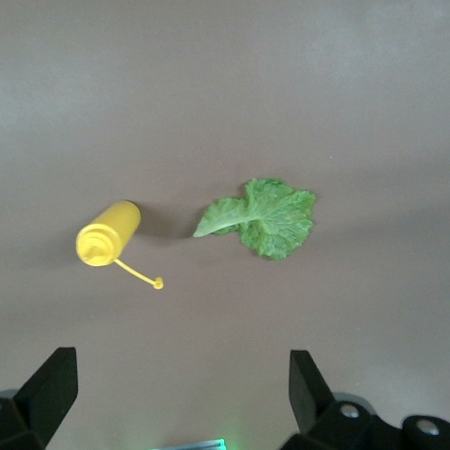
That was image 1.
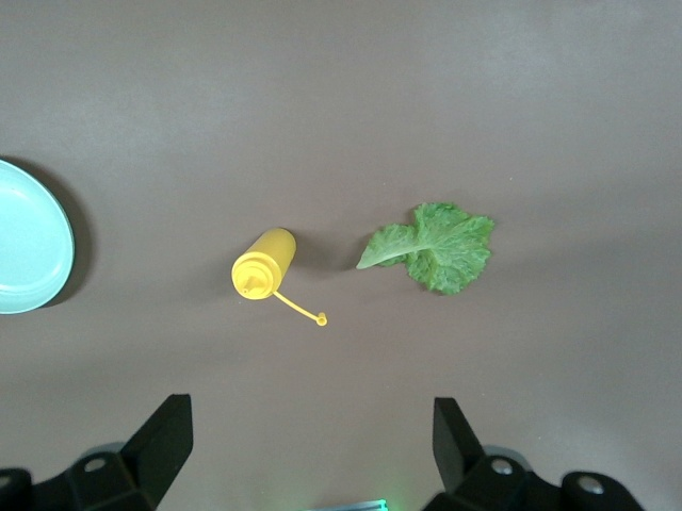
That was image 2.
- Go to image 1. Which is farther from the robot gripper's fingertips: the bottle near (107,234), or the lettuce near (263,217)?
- The lettuce
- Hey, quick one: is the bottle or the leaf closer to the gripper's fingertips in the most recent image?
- The bottle
